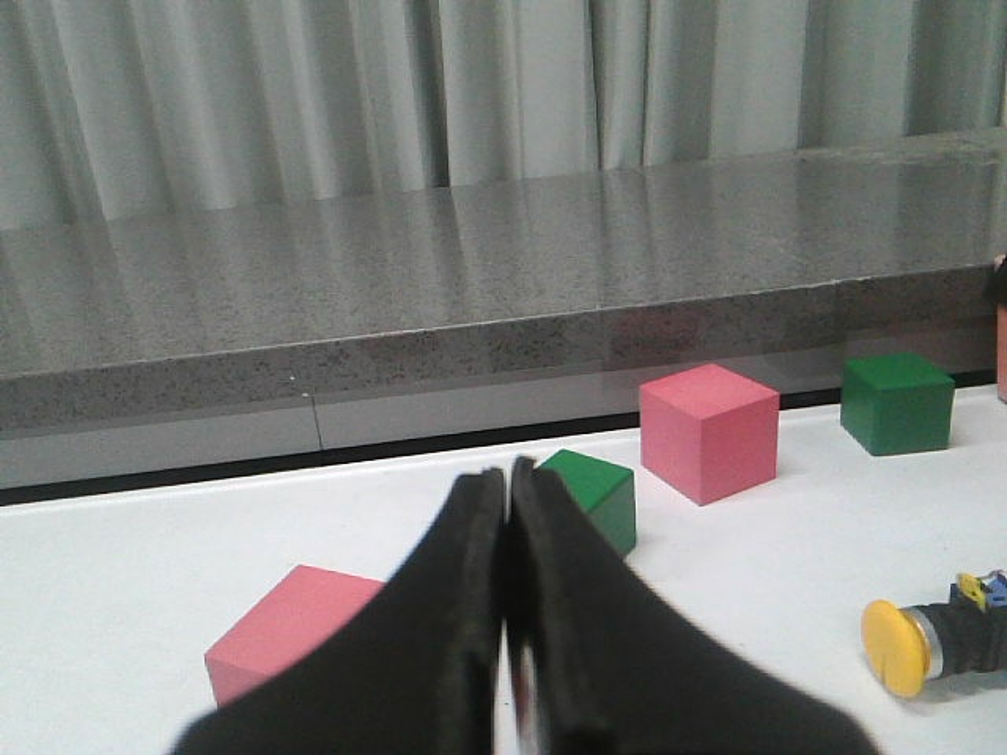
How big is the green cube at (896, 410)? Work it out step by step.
Actual span ≈ 6.6 cm
Edges: (896, 354), (896, 453)
Span in the image = 453 - 354 = 99 px
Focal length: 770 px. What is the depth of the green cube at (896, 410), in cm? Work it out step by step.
Depth = focal length × actual span / span in the image = 770 × 6.6 / 99 = 51.3 cm
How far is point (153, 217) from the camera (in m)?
1.128
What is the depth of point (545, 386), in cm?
55.9
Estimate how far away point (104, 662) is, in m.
0.393
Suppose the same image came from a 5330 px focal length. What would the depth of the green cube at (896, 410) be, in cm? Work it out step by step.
Depth = focal length × actual span / span in the image = 5330 × 6.6 / 99 = 355.3 cm
